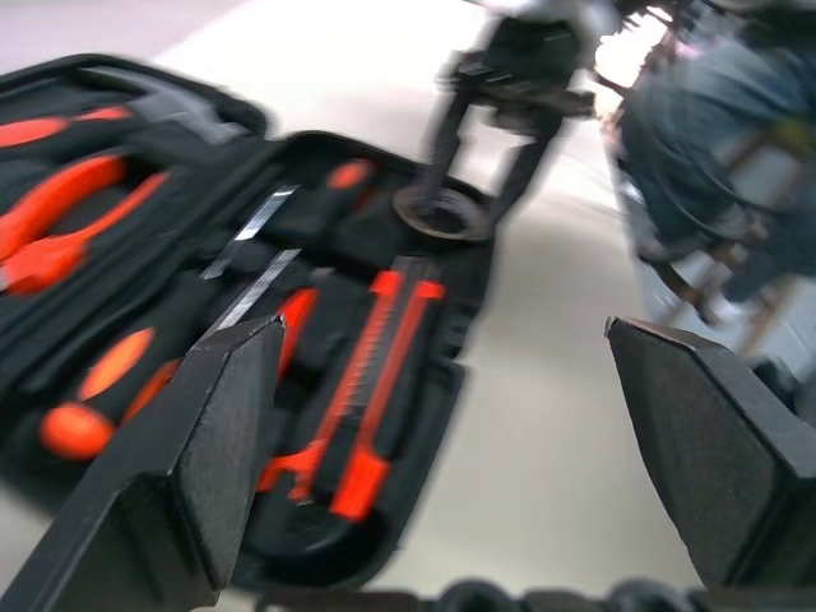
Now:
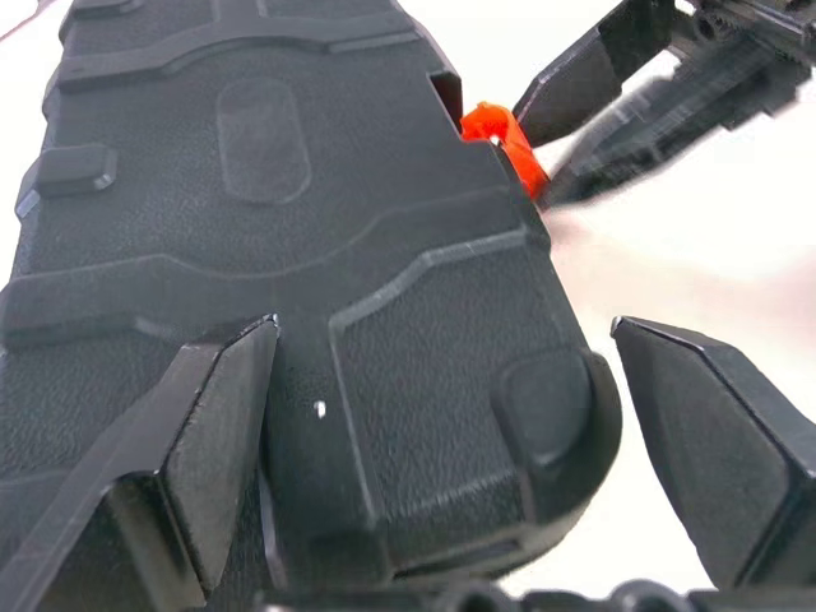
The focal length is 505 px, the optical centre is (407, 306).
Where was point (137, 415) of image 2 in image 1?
on the gripper
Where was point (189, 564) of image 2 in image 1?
on the gripper
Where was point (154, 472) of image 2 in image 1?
on the gripper
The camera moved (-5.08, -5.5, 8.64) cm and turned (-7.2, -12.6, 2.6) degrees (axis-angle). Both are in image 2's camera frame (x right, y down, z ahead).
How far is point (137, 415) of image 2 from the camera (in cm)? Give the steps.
Match in image 1: it moves with the camera, so can't triangulate
Estimated depth ≈ 6.5 cm
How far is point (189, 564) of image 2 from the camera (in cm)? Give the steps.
Match in image 1: it moves with the camera, so can't triangulate
Estimated depth ≈ 6.5 cm
